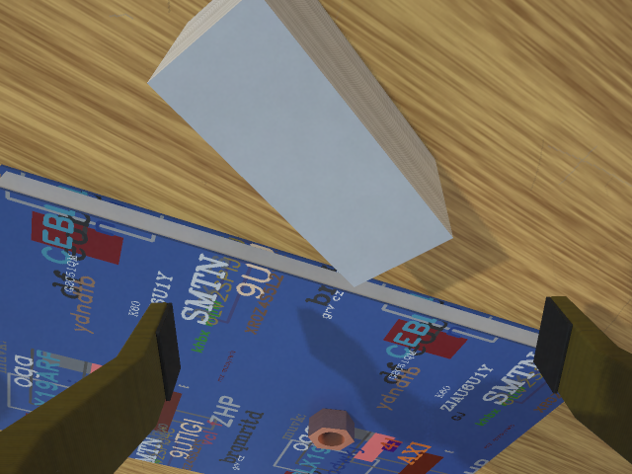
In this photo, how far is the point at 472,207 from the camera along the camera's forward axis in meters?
0.19

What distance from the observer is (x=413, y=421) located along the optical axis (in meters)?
0.26

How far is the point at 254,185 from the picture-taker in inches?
5.42

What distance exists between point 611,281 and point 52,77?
0.697ft

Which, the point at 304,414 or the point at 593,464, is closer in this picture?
the point at 304,414

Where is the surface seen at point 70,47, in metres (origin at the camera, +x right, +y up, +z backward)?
(-0.073, 0.056, -0.158)

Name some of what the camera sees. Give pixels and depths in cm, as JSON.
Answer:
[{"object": "book", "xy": [254, 344], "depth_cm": 22.5}, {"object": "nut", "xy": [331, 424], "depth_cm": 24.8}, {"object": "block", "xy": [307, 130], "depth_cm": 12.7}]

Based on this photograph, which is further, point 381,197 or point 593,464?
point 593,464

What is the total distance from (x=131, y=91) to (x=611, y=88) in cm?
14.5

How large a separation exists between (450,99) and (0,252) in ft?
0.55

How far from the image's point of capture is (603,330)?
22.7cm

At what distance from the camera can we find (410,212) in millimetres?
141

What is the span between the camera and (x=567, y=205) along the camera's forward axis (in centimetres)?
18.6

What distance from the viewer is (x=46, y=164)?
0.607 feet

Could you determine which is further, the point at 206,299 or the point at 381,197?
the point at 206,299

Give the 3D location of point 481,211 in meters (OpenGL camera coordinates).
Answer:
(0.059, 0.009, -0.190)

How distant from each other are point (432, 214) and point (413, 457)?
0.611 ft

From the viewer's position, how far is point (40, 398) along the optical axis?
10.23 inches
